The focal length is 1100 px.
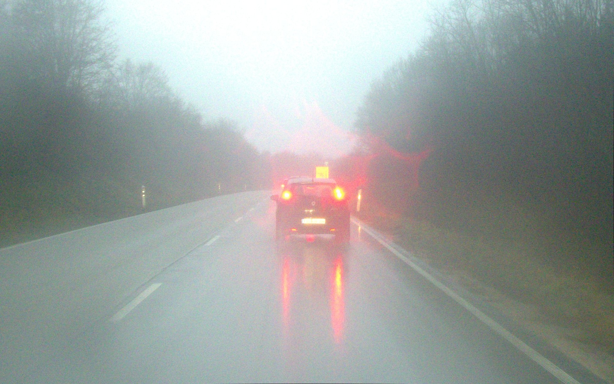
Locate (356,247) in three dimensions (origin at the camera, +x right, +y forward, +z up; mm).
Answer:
(1106, 23479, -1258)

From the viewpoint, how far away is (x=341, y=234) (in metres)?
23.5

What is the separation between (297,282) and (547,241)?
34.2 feet

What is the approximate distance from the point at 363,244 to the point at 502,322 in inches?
474

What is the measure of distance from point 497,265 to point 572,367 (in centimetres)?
835

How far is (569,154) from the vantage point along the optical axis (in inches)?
1229

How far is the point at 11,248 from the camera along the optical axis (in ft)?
70.3

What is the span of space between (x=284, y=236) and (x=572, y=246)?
25.4 feet

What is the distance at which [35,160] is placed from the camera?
44252 millimetres

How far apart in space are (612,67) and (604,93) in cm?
66

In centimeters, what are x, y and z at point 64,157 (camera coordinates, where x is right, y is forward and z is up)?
(-1078, 4911, 136)

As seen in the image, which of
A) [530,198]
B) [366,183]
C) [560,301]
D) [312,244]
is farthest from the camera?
[366,183]

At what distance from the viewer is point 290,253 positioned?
23.4m

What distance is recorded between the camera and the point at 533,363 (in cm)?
929

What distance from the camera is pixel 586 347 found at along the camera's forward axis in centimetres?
1011

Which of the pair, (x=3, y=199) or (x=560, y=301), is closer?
(x=560, y=301)

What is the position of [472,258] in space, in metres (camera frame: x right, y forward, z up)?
(3.01, 19.75, -1.26)

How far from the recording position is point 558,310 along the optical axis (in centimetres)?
1216

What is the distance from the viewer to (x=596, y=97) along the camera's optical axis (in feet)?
88.6

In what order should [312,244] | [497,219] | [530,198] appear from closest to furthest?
[312,244], [497,219], [530,198]

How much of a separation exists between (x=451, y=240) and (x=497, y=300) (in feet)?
34.1

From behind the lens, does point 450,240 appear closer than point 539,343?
No

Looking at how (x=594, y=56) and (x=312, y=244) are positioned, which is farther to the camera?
(x=594, y=56)
